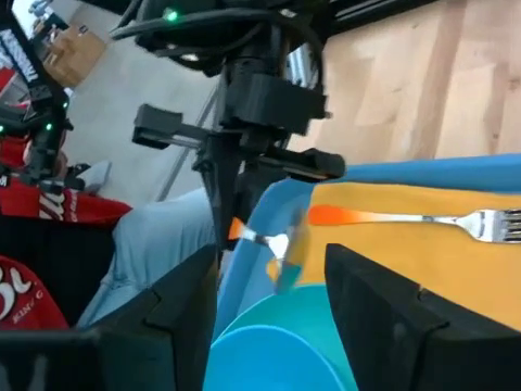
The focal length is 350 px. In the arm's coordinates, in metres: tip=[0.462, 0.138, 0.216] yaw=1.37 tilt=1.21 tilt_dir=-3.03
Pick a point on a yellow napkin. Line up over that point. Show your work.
Yellow napkin: at (512, 281)
Spot straight below the gripper: (443, 390)
Error right in the picture ~ 0.065 m
Error up in the picture ~ 0.057 m
Picture right, in the arm's axes = (cos(yaw), sin(yaw)) = (cos(1.37), sin(1.37)) = (0.199, 0.980)
Picture up, in the arm's axes = (-sin(yaw), cos(yaw)) = (-0.980, 0.199)
Move = error right * picture right + error up * picture up = 0.065 * (0.199, 0.980) + 0.057 * (-0.980, 0.199) = (-0.043, 0.075) m
Target = tip + move = (0.462, 0.138) + (-0.043, 0.075) = (0.419, 0.213) m
Distance to move = sqrt((-0.043)**2 + 0.075**2) = 0.086 m
Lined up already (within 0.02 m)? 0.086 >= 0.02, so no
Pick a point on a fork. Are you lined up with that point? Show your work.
Fork: at (510, 226)
Spot straight below the gripper: (443, 390)
Error right in the picture ~ 0.080 m
Error up in the picture ~ 0.092 m
Picture right, in the arm's axes = (cos(yaw), sin(yaw)) = (cos(1.37), sin(1.37)) = (0.199, 0.980)
Picture up, in the arm's axes = (-sin(yaw), cos(yaw)) = (-0.980, 0.199)
Move = error right * picture right + error up * picture up = 0.080 * (0.199, 0.980) + 0.092 * (-0.980, 0.199) = (-0.074, 0.097) m
Target = tip + move = (0.462, 0.138) + (-0.074, 0.097) = (0.388, 0.235) m
Distance to move = sqrt((-0.074)**2 + 0.097**2) = 0.122 m
Lined up (within 0.02 m)? 0.122 >= 0.02, so no
